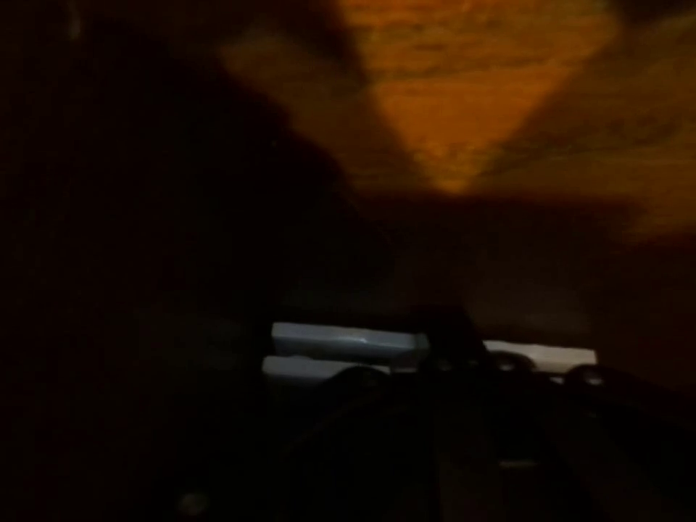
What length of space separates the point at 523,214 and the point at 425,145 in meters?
0.03

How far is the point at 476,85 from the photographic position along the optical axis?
89 mm

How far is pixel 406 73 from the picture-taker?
0.288 feet

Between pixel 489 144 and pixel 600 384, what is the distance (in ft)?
0.19

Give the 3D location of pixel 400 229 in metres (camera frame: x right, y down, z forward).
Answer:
(0.012, -0.007, 0.119)

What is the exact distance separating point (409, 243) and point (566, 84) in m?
0.05

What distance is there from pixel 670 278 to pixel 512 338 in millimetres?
44

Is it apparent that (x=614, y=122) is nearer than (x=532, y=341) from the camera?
Yes

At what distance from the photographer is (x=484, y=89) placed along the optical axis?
0.292 feet

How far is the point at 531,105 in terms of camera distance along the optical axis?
91mm

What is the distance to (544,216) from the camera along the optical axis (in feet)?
0.37

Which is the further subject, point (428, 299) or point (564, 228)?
point (428, 299)

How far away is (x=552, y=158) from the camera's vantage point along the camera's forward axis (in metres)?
0.10

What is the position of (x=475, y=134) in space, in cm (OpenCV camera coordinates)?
(2.3, -2.3, 9.7)

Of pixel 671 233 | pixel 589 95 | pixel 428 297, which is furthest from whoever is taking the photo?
pixel 428 297

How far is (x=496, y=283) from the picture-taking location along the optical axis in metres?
0.13

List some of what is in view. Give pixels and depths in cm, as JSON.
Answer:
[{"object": "books", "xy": [343, 339], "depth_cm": 14.8}]

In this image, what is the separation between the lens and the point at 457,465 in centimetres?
8.1
